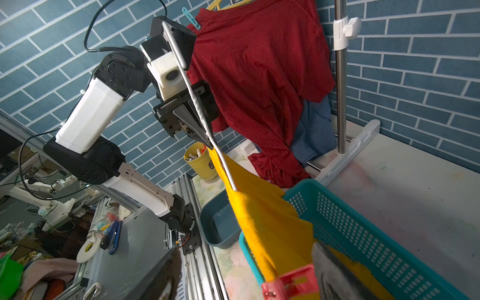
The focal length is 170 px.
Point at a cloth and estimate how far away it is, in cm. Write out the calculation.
Location: (314, 136)
Edges: (294, 134), (331, 127)
Size in the image = √((331 − 294)² + (134 − 127)²) = 38 px
Actual size ≈ 13.9 cm
Distance = focal length × actual size / size in the image = 170 × 13.9 / 38 = 62.2 cm
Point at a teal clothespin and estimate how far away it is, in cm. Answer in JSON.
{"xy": [194, 21], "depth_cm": 43.2}
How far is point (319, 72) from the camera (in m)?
0.598
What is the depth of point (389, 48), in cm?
45.8
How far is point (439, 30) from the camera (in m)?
0.364
